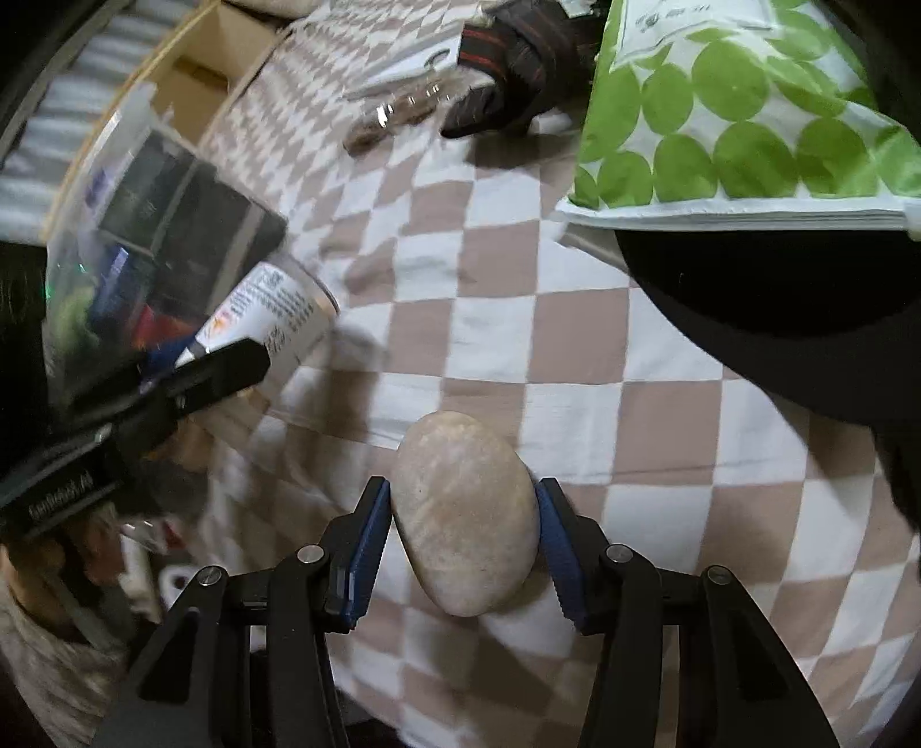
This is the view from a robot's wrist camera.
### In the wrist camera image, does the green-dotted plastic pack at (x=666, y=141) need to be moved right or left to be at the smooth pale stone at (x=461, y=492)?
left

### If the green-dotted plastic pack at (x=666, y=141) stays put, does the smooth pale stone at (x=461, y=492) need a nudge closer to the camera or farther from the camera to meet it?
closer

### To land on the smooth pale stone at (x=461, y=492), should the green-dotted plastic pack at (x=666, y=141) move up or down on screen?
down

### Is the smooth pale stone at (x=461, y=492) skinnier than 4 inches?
Yes

